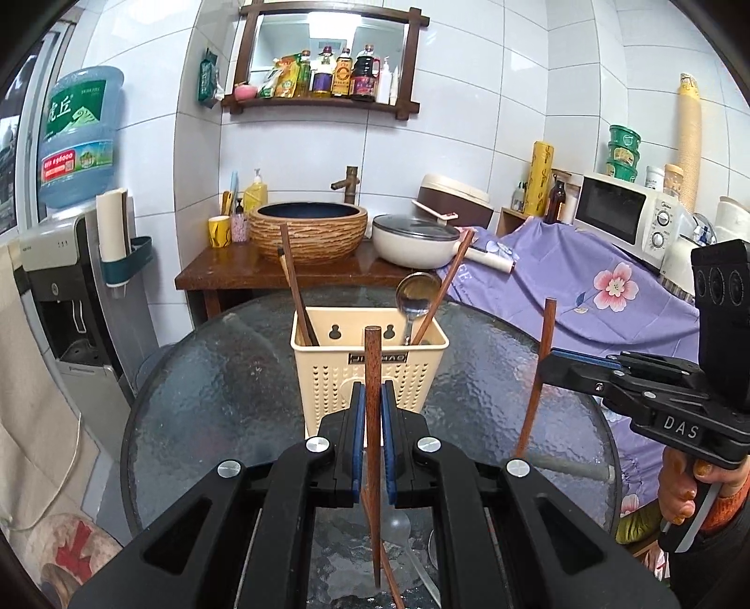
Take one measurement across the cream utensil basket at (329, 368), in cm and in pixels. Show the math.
True span ≈ 13.5 cm
Edges: (297, 373), (445, 349)
Span in pixels = √((445 − 297)² + (373 − 349)²) = 150 px
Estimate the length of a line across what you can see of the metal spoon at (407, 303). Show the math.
True span ≈ 3.6 cm
Edges: (396, 297), (425, 314)
Span in pixels = √((425 − 396)² + (314 − 297)²) = 34 px
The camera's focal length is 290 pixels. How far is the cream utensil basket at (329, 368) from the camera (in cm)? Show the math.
Depth = focal length × true span / span in pixels = 290 × 13.5 / 150 = 26.1 cm
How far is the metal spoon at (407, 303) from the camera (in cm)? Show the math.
Depth = focal length × true span / span in pixels = 290 × 3.6 / 34 = 30.7 cm
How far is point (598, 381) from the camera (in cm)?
11.5
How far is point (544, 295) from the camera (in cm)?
78.9
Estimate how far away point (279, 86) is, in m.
0.755
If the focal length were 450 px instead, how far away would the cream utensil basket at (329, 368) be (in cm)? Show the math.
Depth = focal length × true span / span in pixels = 450 × 13.5 / 150 = 40.5 cm
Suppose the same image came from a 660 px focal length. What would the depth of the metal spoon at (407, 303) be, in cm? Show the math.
Depth = focal length × true span / span in pixels = 660 × 3.6 / 34 = 69.9 cm
